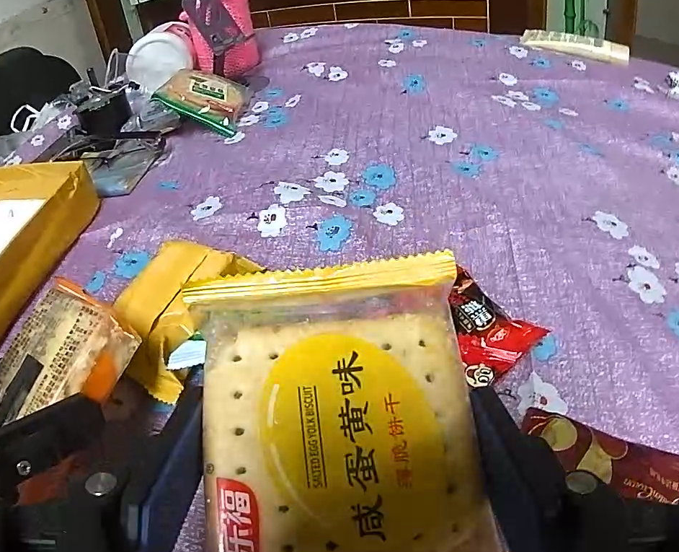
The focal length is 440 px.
Prompt: Give an estimate of the distance between point (x=311, y=14) and the broad tabletop @ (x=595, y=237). In centimeters, please. Roughly is fine.
Response: 114 cm

Prompt: how far is it point (x=440, y=125) to the green-edged snack packet @ (x=202, y=99)
In centimeters, please. Roughly is fine.
Response: 21 cm

